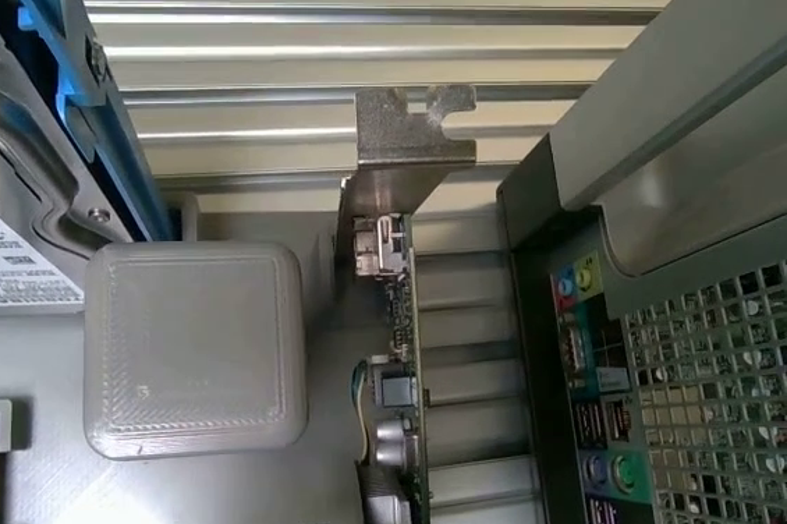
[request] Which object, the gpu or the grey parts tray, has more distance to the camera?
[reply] The gpu
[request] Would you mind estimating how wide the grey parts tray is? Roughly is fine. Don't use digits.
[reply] Three centimetres
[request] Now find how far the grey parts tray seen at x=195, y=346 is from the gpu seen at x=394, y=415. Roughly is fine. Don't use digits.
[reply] Seven centimetres
